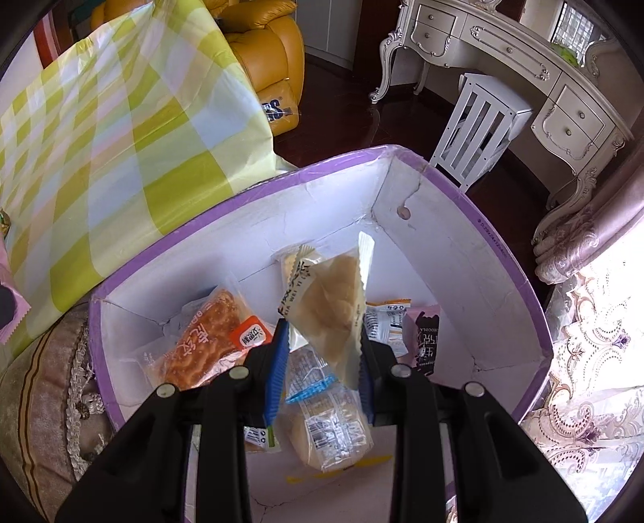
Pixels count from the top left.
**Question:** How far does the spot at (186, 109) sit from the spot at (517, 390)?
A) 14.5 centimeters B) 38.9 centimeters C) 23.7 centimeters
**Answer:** B) 38.9 centimeters

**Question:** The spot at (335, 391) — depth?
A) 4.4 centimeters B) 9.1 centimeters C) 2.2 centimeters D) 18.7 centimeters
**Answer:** D) 18.7 centimeters

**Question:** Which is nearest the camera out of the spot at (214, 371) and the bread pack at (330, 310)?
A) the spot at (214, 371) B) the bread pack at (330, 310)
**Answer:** B) the bread pack at (330, 310)

